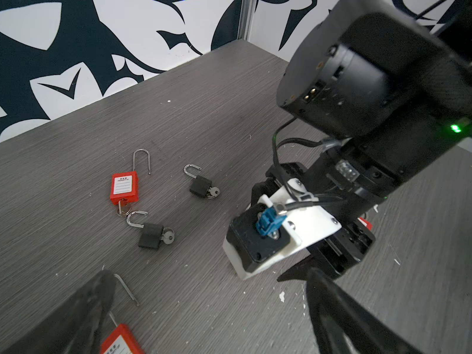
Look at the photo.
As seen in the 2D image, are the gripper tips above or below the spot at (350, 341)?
The gripper tips appear above the spot at (350, 341) in the 2D image.
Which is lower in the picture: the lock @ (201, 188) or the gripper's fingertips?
In the picture, the gripper's fingertips appear lower than the lock @ (201, 188).
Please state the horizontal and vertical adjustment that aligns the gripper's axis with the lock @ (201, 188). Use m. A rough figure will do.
The alignment correction needed for the lock @ (201, 188) in the end effector's frame is 0.01 m to the left and 0.09 m down.
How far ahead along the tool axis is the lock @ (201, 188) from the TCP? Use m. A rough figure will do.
0.22 m or so.
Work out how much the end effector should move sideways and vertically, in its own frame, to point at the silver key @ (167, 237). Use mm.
The alignment correction needed for the silver key @ (167, 237) in the gripper's frame is 55 mm to the left and 127 mm down.
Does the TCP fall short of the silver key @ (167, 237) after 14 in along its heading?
no
